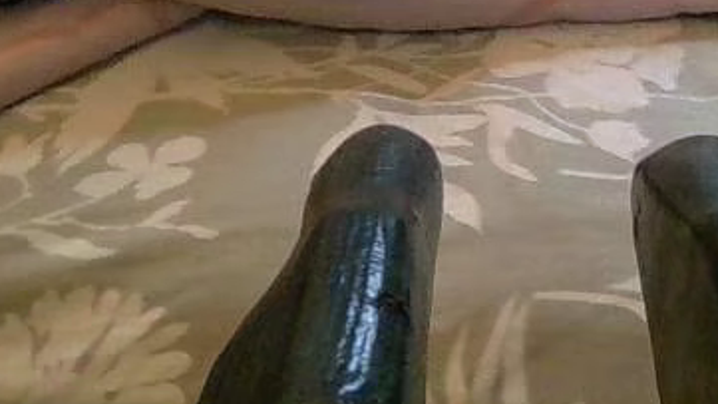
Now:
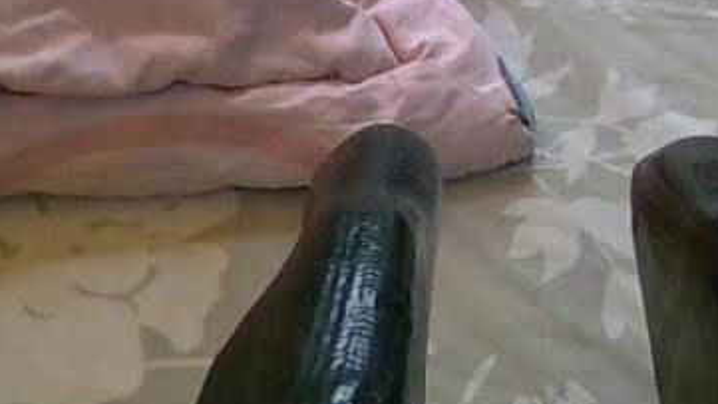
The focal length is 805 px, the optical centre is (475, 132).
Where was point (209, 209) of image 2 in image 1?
[665, 26]
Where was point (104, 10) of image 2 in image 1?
out of view
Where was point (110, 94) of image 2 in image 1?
out of view
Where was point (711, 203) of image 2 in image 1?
on the gripper
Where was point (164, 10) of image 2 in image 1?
out of view
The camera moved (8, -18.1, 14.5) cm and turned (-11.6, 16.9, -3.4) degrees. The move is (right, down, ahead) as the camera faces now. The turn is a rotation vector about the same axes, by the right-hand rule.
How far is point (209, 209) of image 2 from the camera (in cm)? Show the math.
In image 1: (665, 26)
Lens distortion: small
Corrected for the turn = (665, 26) rotated by (11.6, -16.9, 3.4) degrees = (438, -138)
Shift in y = -138 - 209 = -347 px
Pixels from centre = -138 - 132 = -270 px
Depth = (focal length * move down - pixels from centre * move ahead) / shift = (805 * (-18.1) - (-270) * 14.5) / (-347) = (-14570.5 - (-3915)) / (-347) = -10655.5 / (-347) = 30.7 cm
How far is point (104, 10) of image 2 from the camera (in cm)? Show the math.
In image 1: out of view, so can't triangulate
Depth by eye: about 28.2 cm
